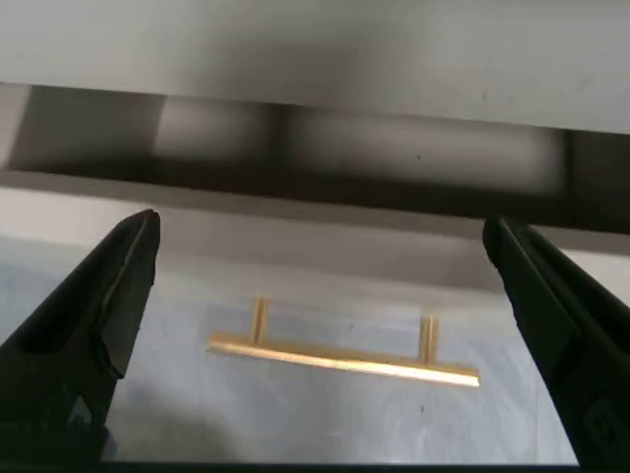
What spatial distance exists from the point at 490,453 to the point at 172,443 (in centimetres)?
45.3

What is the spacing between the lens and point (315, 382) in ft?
2.07

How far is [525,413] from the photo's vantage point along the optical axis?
2.010 feet

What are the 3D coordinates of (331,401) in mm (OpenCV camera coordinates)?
(22, 240, 625)

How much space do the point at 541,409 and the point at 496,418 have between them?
0.208 feet

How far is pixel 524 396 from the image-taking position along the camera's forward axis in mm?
618

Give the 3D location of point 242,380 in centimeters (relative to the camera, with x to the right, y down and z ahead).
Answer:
(-11.1, 21.6, 63.9)

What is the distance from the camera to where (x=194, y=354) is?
65.3 cm

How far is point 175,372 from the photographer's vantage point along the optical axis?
0.65m

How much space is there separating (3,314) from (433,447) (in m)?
0.72

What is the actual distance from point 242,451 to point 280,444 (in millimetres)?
56

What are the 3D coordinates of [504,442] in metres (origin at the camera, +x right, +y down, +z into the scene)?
(0.261, 0.284, 0.604)

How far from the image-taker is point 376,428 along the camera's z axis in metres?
0.61

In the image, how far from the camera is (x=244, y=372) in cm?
64.2

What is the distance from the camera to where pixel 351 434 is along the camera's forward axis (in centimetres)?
61.4

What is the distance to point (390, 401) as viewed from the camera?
2.038ft
